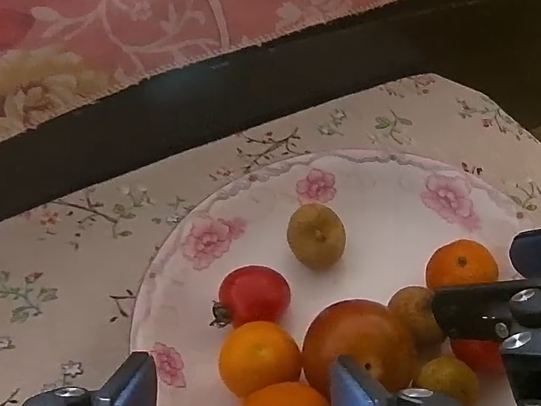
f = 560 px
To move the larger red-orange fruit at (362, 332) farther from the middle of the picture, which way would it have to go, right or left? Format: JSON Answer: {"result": "right"}
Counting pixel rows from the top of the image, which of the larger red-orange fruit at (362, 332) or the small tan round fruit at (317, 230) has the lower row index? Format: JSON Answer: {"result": "the small tan round fruit"}
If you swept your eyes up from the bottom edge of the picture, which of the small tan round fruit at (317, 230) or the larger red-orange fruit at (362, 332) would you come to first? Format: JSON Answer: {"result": "the larger red-orange fruit"}
